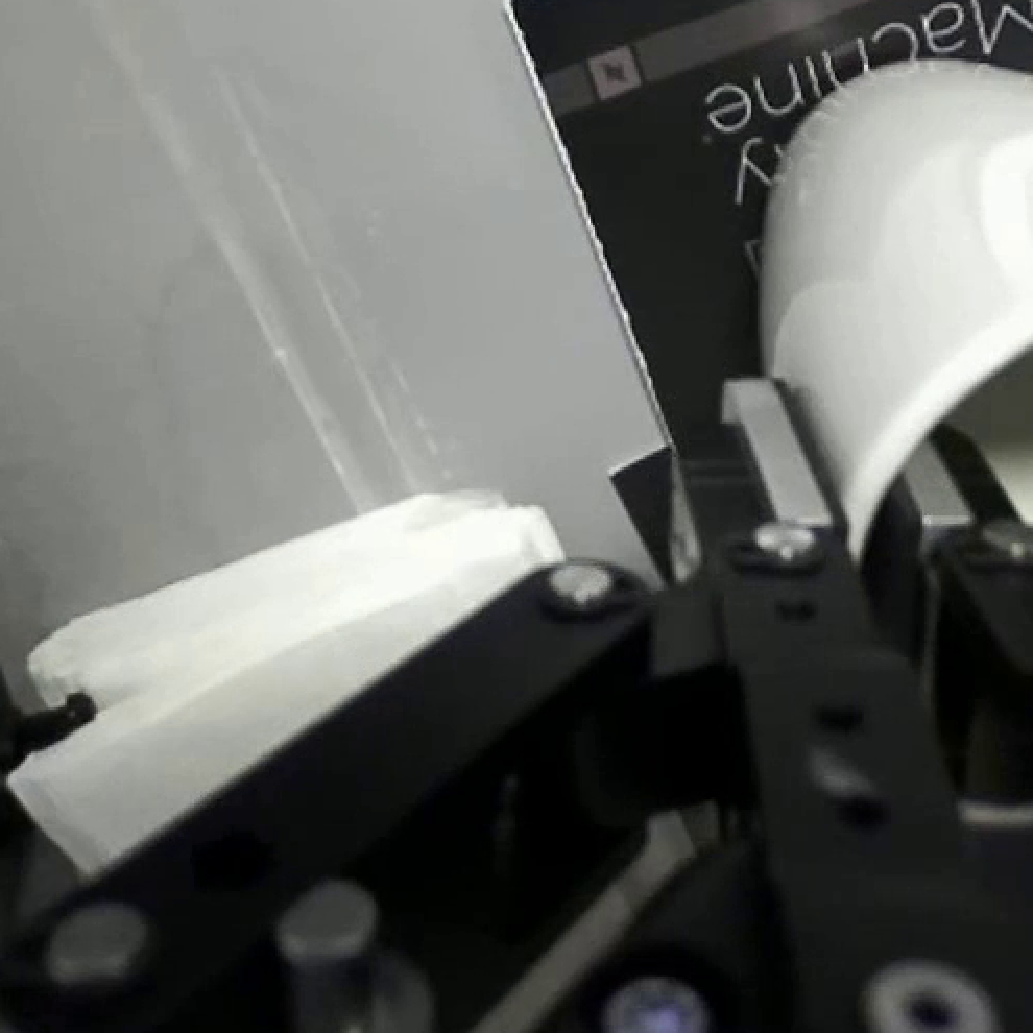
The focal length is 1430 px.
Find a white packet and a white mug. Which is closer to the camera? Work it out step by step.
White packet: pixel (305, 652), depth ≈ 23.6 cm
White mug: pixel (996, 203), depth ≈ 16.5 cm
Comparison: 16.5 < 23.6
Closer to the camera: white mug
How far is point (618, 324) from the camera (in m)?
0.245
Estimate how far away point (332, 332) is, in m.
0.244
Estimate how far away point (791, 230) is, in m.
0.201
